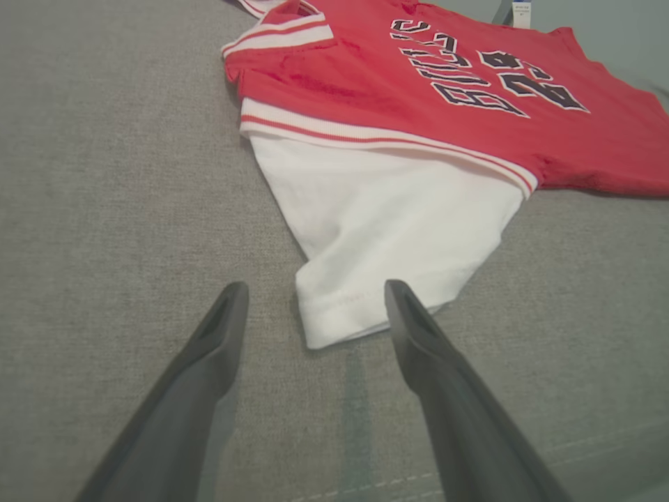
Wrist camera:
[INFO] straight-line distance the surface at x=10, y=282 to the surface at x=184, y=324 (metres): 0.060
[INFO] real distance the surface at x=277, y=347 to the surface at x=601, y=182 (metres): 0.218
[INFO] the surface at x=56, y=468 depth value (metres): 0.087
